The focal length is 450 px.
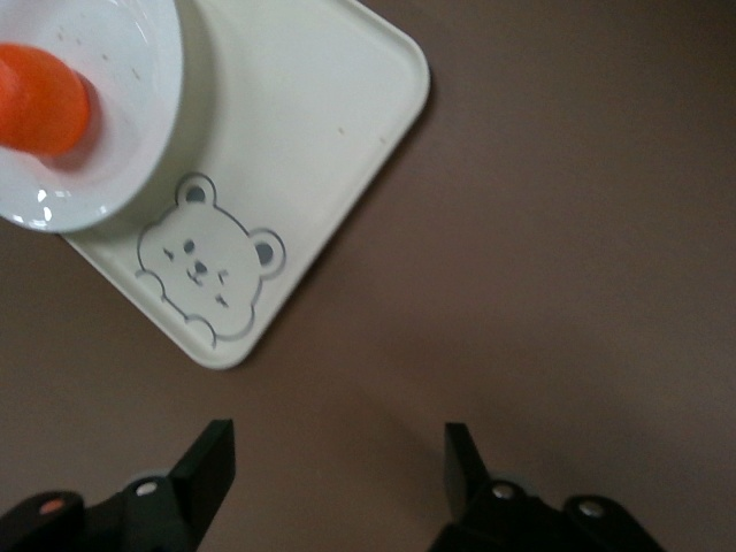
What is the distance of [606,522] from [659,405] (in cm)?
20.2

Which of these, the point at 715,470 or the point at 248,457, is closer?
the point at 715,470

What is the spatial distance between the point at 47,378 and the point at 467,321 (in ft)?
1.17

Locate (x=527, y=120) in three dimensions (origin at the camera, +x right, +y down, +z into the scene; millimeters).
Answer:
(95, -96, 268)

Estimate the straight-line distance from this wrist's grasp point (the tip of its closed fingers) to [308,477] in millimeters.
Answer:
182

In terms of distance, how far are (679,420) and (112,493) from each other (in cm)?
42.3

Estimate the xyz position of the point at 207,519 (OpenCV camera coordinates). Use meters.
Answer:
(-0.048, 0.072, 0.131)

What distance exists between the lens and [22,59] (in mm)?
296

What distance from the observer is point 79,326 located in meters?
0.37

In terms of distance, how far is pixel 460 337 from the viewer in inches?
11.28

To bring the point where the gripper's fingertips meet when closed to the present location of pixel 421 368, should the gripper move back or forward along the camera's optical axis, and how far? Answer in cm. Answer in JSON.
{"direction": "forward", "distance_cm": 13.1}

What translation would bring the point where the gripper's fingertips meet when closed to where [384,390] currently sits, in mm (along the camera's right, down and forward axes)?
(20, 16, 138)

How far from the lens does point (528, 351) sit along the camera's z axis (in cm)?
27.6

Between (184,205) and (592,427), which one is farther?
(184,205)

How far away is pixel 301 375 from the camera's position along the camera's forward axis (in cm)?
31.7

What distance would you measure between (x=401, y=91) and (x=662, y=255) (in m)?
0.18

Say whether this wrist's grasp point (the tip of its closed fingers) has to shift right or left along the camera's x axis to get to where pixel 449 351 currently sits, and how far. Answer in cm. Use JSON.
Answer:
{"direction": "right", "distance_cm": 6.1}

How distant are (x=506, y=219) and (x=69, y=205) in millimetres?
336

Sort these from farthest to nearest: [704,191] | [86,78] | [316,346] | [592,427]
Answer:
[86,78] → [316,346] → [592,427] → [704,191]

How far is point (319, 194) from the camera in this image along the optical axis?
0.30 m

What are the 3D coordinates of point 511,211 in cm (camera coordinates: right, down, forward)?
(8.6, -4.1, 27.4)

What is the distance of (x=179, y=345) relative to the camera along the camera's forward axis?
328mm

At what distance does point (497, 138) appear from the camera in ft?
0.90

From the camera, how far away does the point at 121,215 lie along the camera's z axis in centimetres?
34.7

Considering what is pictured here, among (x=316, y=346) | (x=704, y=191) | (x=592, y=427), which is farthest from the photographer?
(x=316, y=346)

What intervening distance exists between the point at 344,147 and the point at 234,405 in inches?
8.05

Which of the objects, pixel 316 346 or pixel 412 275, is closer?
pixel 412 275
